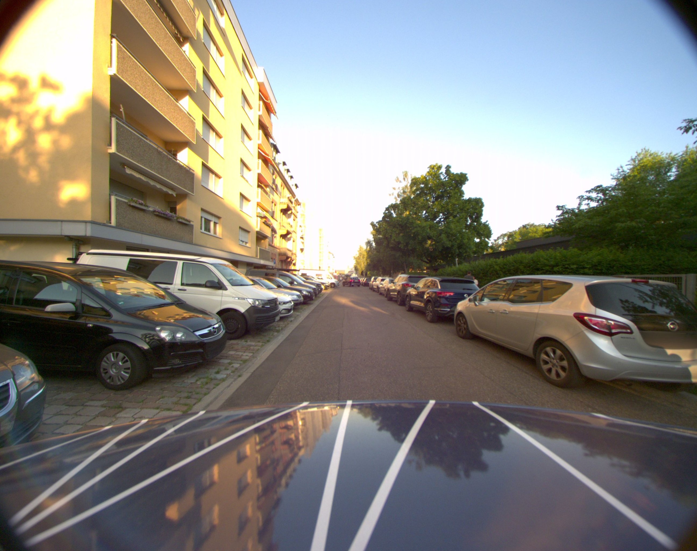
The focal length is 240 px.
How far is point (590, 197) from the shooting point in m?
10.8

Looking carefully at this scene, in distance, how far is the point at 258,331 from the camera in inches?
236

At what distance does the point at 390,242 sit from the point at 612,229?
2030cm

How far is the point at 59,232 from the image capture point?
7.43m

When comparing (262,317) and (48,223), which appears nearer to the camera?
(262,317)

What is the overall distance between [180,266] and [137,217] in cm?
597

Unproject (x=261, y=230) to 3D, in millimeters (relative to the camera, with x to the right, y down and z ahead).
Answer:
(-8480, -4574, 23455)

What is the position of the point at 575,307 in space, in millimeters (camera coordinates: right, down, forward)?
(3001, 386, 3257)

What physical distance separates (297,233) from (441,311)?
113 feet

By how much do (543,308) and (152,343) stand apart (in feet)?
18.8

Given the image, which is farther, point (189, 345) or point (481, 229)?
point (481, 229)

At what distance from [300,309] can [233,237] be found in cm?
1006

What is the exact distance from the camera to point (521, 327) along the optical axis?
4.03 m

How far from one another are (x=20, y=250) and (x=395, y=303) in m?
15.4

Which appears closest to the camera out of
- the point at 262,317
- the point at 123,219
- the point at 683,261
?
the point at 262,317

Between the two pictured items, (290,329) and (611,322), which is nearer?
(611,322)

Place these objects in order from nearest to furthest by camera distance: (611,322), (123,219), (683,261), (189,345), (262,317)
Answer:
1. (611,322)
2. (189,345)
3. (262,317)
4. (123,219)
5. (683,261)

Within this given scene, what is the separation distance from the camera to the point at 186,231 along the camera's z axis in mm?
12556

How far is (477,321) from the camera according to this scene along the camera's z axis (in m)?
5.32

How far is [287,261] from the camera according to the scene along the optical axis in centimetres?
3562

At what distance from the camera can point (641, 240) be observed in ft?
33.2

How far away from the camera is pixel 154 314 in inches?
159

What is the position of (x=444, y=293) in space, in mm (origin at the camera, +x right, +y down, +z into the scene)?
(2949, 484, 7661)
